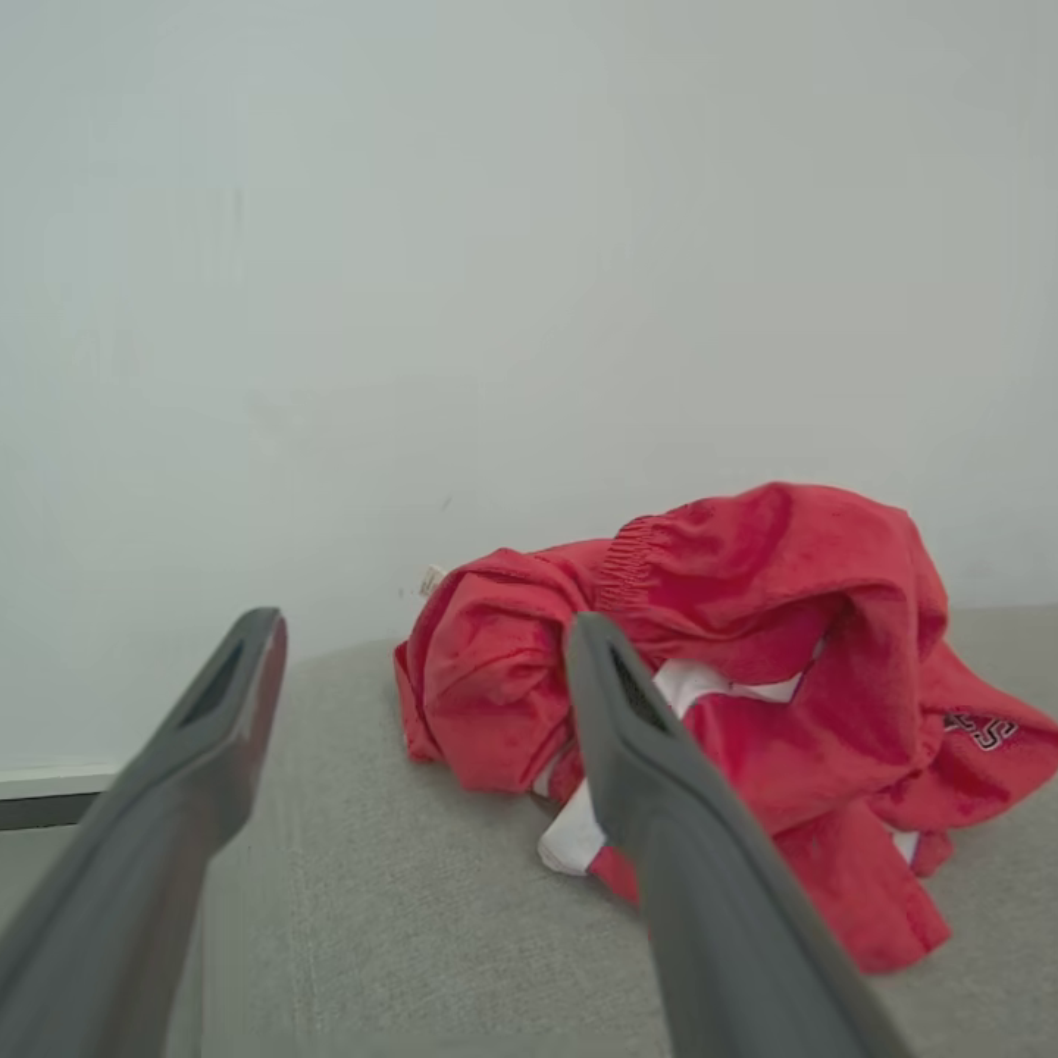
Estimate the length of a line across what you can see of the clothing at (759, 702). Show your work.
Real size ≈ 26.1 cm
Edge pixels: (425, 602), (1041, 787)
Size in pixels = √((1041 − 425)² + (787 − 602)²) = 643 px
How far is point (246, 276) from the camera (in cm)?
56.4
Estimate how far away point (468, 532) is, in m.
0.707
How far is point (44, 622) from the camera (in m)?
0.648
